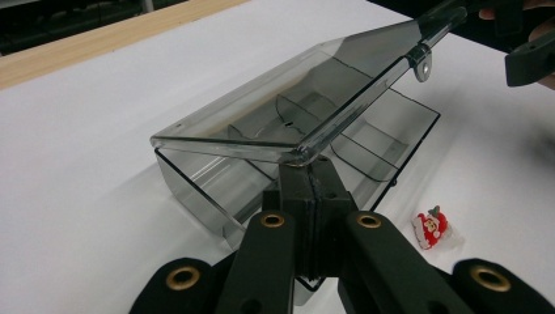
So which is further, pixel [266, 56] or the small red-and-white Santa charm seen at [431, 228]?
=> pixel [266, 56]
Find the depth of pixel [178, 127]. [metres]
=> 0.196 m
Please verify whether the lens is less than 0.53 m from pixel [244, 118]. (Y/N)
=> Y
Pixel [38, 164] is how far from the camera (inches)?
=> 8.3 in
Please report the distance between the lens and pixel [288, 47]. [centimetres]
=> 35.9 cm
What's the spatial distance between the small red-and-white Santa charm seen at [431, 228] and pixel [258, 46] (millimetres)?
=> 278 mm
